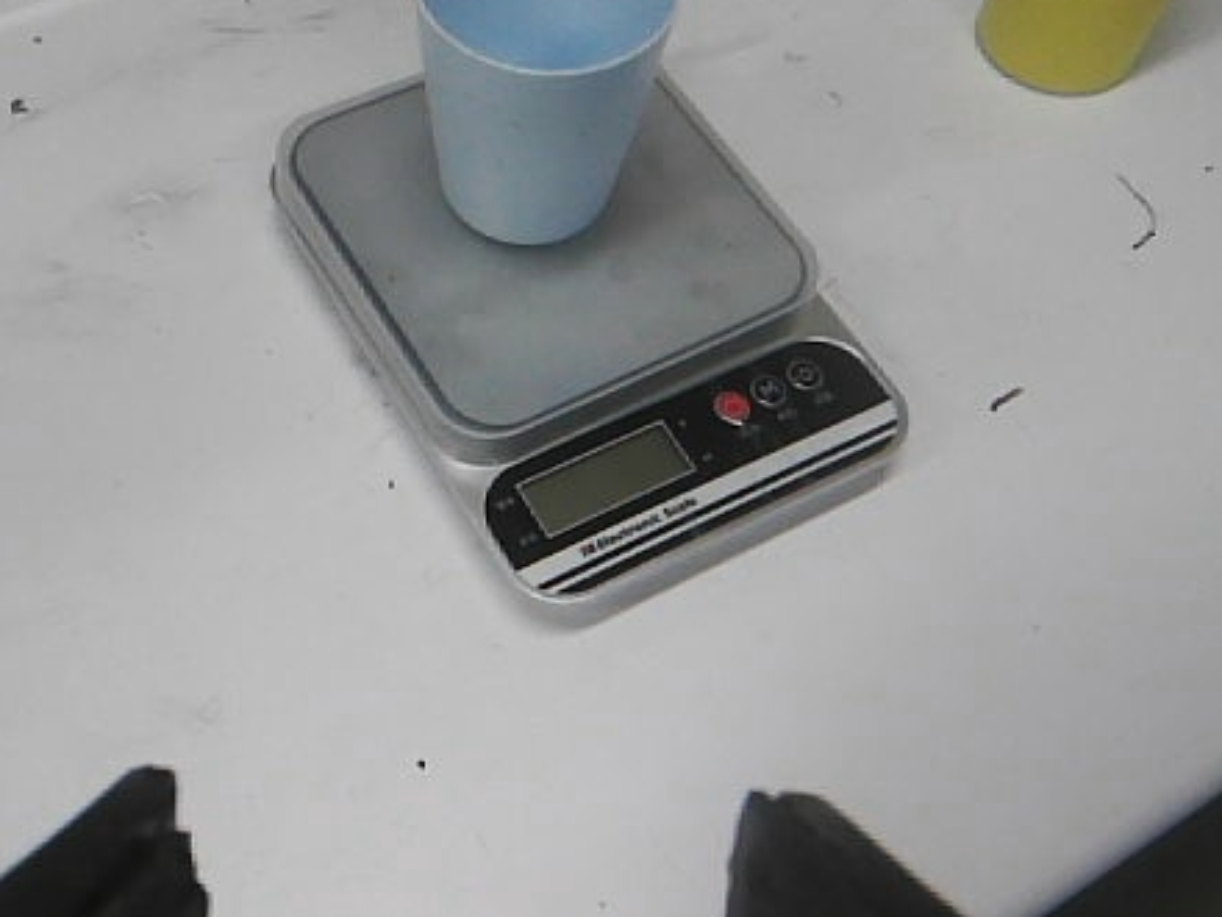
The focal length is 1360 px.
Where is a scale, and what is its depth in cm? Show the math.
Pixel: (637, 395)
Opposite edges: (403, 413), (761, 195)
Span in pixels = √((761 - 403)² + (413 - 195)²) = 419 px
True span ≈ 14.3 cm
Distance = focal length × true span / span in pixels = 1360 × 14.3 / 419 = 46.4 cm
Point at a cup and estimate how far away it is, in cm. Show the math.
Pixel: (506, 131)
Opposite edges: (429, 101), (642, 101)
Span in pixels = 642 - 429 = 213 px
True span ≈ 6.2 cm
Distance = focal length × true span / span in pixels = 1360 × 6.2 / 213 = 39.6 cm
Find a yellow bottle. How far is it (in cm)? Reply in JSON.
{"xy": [1062, 20], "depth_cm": 52.0}
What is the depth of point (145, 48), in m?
0.533
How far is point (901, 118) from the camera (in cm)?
53.5
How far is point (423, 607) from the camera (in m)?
0.422
